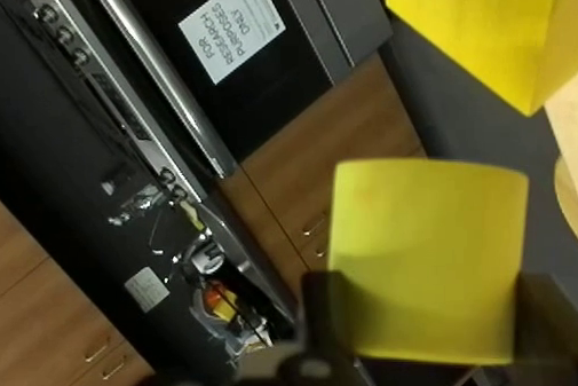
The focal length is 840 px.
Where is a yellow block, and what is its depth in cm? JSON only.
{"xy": [425, 245], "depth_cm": 15.5}
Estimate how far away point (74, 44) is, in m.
2.295
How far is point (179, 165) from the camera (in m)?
2.491
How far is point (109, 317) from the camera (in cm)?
305.3
